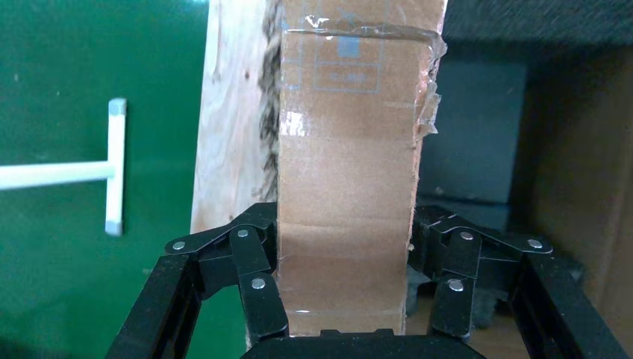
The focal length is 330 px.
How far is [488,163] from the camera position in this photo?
0.441 m

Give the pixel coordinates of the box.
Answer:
(346, 172)

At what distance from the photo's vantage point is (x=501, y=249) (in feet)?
0.371

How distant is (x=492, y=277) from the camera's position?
0.369 feet
